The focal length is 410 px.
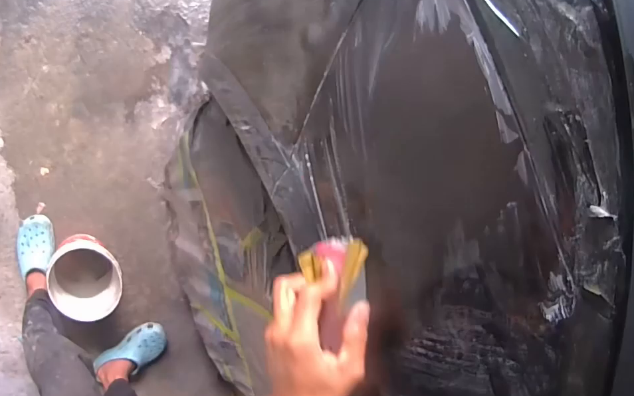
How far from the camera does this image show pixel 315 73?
38.4 cm

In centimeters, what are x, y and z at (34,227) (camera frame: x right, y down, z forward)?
(-73.2, 8.2, 88.1)

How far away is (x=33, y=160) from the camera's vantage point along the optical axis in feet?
2.949

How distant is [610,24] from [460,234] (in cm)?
20.4

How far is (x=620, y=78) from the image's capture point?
234 mm

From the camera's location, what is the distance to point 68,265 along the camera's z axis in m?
0.916

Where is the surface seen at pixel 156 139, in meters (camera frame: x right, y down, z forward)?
(-0.452, -0.164, 1.088)

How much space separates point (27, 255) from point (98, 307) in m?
0.237

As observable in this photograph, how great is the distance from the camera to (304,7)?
384 millimetres

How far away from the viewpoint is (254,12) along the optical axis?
0.472 m

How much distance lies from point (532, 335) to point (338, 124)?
24.8 cm

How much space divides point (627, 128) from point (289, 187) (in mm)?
331

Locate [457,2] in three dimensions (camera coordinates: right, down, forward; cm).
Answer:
(11.1, -15.3, 28.2)

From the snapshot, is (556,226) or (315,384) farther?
(315,384)

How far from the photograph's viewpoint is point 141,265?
113.8 centimetres

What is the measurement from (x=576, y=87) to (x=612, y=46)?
4.9cm

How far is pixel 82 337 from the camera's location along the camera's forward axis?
37.65 inches

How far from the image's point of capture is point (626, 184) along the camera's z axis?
24.3 centimetres

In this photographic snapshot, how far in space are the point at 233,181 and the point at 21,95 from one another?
715 mm
